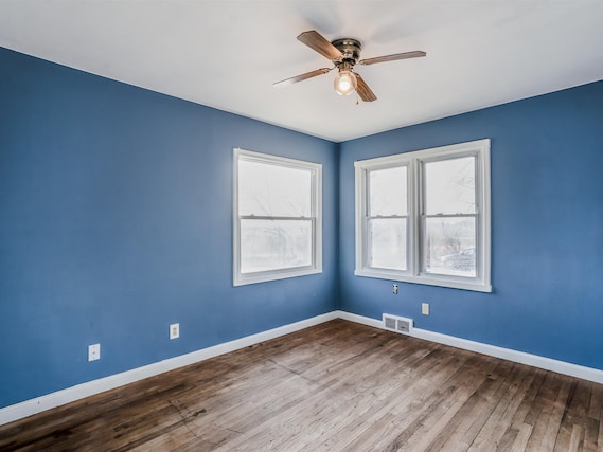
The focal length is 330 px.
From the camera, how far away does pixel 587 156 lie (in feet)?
9.12

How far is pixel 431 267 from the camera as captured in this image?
389 centimetres

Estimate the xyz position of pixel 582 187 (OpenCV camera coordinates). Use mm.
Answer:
(2484, -338, 2803)

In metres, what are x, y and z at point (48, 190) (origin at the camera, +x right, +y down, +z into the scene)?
(-1.88, -0.27, 2.52)

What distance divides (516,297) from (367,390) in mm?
1788

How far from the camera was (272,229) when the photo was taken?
161 inches

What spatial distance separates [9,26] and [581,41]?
146 inches

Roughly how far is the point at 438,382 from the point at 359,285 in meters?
1.88

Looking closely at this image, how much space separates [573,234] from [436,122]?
1.81 m

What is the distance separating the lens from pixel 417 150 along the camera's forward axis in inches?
155

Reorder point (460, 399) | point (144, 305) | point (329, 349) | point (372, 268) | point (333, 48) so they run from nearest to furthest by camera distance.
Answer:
point (333, 48)
point (460, 399)
point (144, 305)
point (329, 349)
point (372, 268)

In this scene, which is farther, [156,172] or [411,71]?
[156,172]

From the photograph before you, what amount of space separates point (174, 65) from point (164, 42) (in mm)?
322

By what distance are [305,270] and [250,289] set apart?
90cm

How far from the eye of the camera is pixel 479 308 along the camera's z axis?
342cm

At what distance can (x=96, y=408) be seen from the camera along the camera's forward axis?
2.50 meters

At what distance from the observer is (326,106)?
340cm

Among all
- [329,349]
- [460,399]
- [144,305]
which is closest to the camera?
[460,399]

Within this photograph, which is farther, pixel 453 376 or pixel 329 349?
pixel 329 349

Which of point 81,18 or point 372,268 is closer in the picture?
point 81,18

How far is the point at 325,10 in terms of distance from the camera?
1.87 m

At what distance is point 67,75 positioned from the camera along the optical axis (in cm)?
261

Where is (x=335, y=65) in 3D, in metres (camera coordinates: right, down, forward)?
(0.24, -1.14, 2.32)
